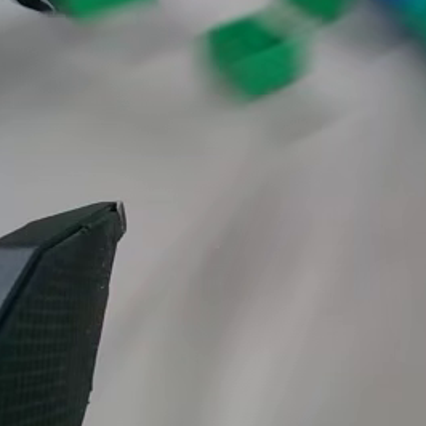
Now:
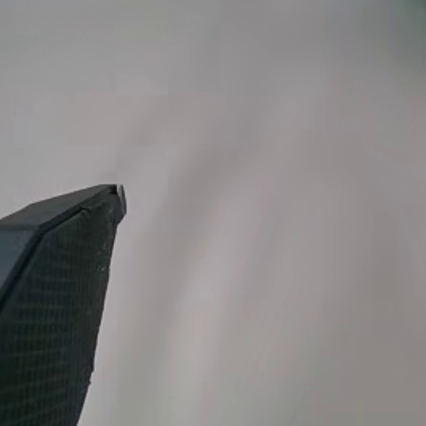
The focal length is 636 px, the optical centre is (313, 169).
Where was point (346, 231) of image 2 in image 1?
[343, 316]
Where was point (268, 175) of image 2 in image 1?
[269, 257]
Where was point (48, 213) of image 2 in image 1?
on the gripper
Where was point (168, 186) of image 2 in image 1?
[170, 265]
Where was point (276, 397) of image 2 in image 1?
out of view
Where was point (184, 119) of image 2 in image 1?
[193, 200]
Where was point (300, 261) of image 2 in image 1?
[293, 346]
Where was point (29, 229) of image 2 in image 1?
on the gripper
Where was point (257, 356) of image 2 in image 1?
out of view
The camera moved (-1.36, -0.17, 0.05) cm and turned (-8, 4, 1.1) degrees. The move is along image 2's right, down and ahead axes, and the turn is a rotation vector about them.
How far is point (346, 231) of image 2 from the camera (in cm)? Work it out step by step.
Match in image 1: (343, 316)
Lens distortion: small
With the camera's turn undone = (343, 316) rotated by (8, -4, -1.1) degrees = (300, 225)
Shift in x = 300 − 346 = -46 px
Pixels from centre = 300 − 313 = -13 px
Depth = (focal length × move right − pixels from centre × move ahead) / shift = (636 × (-1.36) − (-13) × 0.05) / (-46) = (-864.96 − (-0.65)) / (-46) = -864.31 / (-46) = 18.8 cm
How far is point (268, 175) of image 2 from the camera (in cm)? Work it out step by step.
Match in image 1: (269, 257)
Lens distortion: small
With the camera's turn undone = (269, 257) rotated by (8, -4, -1.1) degrees = (226, 169)
Shift in x = 226 − 268 = -42 px
Pixels from centre = 226 − 313 = -87 px
Depth = (focal length × move right − pixels from centre × move ahead) / shift = (636 × (-1.36) − (-87) × 0.05) / (-42) = (-864.96 − (-4.35)) / (-42) = -860.61 / (-42) = 20.5 cm
